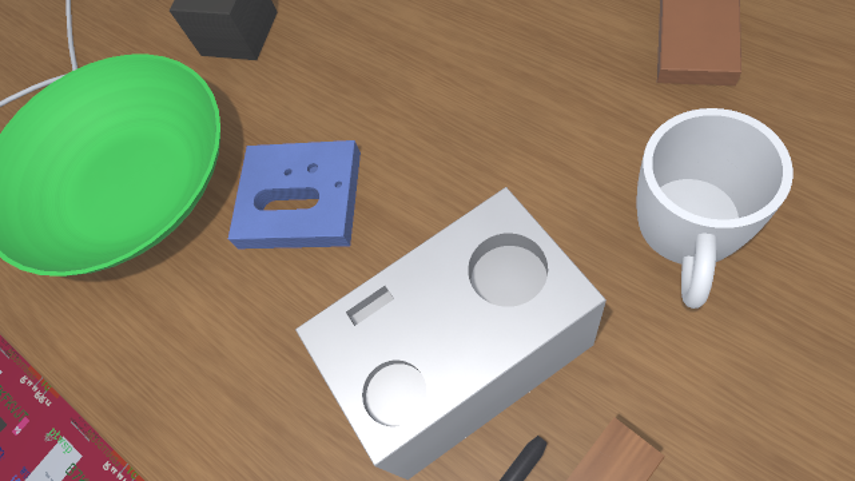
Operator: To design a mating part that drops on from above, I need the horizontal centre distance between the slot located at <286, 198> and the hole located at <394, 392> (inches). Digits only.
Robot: 7
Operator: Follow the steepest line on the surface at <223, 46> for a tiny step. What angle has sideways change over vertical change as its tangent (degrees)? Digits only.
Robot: 0
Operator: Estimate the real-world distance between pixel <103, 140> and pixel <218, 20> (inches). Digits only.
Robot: 5
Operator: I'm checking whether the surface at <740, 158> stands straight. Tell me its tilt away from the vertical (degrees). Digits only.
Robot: 4
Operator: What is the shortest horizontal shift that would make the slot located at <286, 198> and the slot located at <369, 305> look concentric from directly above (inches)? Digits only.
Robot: 5
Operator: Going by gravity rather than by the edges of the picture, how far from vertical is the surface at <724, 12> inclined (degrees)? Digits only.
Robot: 90
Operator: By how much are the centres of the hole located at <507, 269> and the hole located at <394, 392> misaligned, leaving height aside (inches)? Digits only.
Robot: 3
